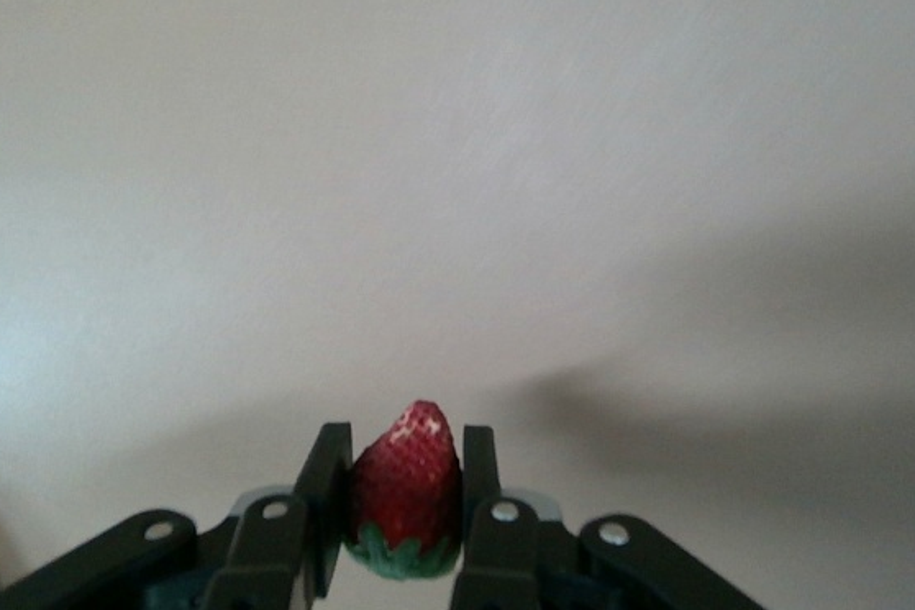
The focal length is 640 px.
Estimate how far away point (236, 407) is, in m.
0.269
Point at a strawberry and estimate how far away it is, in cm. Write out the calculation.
Pixel: (405, 479)
Endpoints: (401, 578), (411, 405)
Size in pixels = √((411 − 401)² + (578 − 405)²) = 173 px
True size ≈ 3.7 cm
Depth = focal length × true size ÷ size in pixels = 640 × 3.7 ÷ 173 = 13.7 cm
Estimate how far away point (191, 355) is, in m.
0.278
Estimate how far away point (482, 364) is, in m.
0.217
